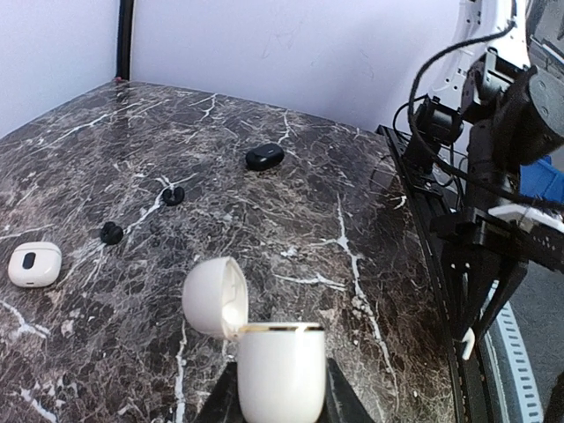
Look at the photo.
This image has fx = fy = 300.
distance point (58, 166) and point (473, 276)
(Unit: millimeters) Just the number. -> 498
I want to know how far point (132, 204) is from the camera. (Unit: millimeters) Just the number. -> 318
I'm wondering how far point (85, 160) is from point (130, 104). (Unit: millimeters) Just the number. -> 235
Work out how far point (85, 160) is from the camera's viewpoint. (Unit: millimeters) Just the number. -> 368
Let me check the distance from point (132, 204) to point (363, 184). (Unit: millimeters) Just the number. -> 331
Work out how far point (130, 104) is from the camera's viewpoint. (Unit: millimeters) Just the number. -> 548
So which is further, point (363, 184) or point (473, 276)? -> point (363, 184)
